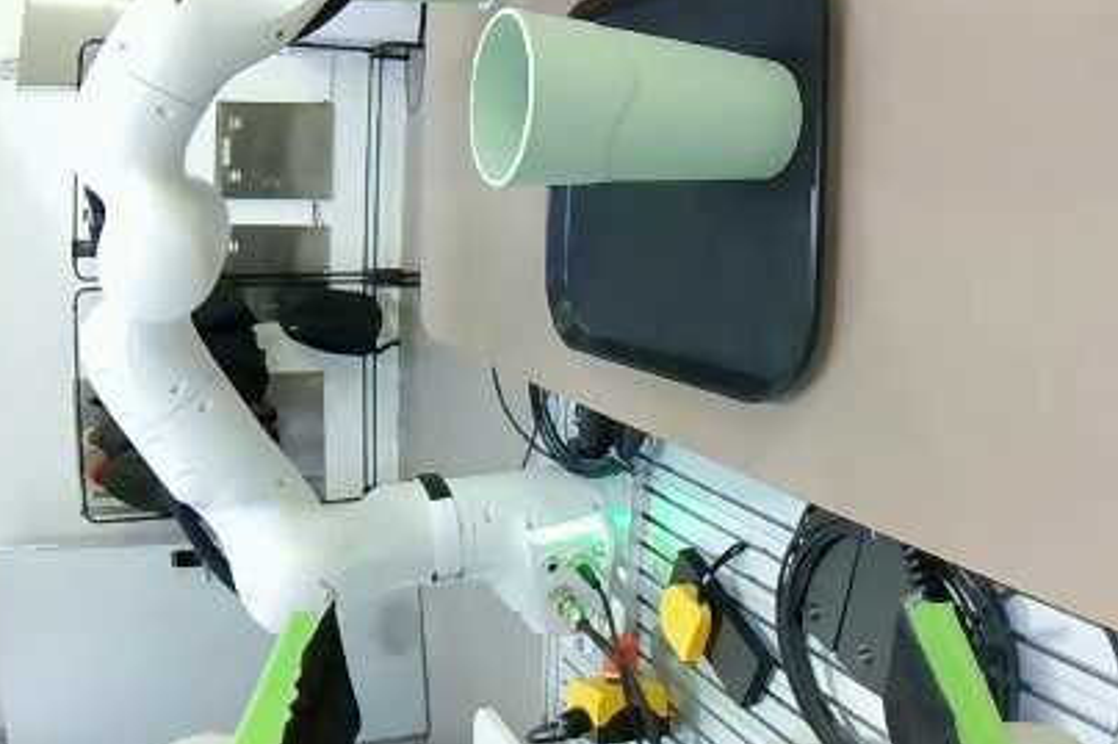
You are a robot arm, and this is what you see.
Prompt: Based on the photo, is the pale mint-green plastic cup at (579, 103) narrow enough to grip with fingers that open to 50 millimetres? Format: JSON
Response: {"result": false}

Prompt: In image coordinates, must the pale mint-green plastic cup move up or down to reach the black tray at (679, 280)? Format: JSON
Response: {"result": "down"}

